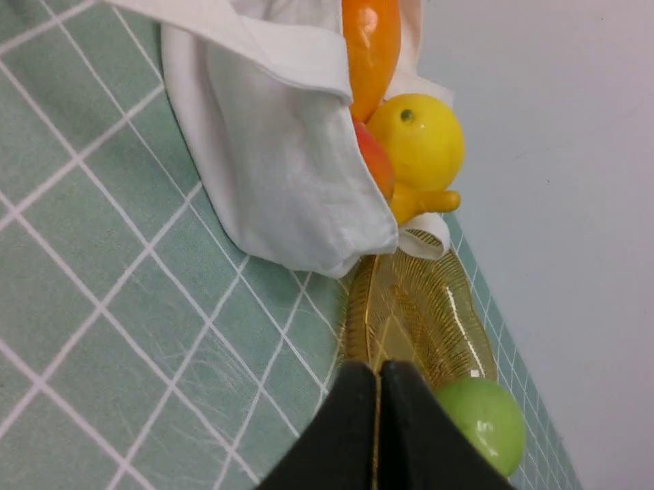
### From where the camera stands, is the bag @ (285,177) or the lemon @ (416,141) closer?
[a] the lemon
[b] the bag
b

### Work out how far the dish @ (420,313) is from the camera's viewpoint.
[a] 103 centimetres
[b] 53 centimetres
b

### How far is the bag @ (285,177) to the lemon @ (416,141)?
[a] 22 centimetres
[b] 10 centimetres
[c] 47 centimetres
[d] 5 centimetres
b

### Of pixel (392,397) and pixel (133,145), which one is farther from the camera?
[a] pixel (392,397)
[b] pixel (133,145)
b

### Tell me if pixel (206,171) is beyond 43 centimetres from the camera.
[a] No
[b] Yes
a

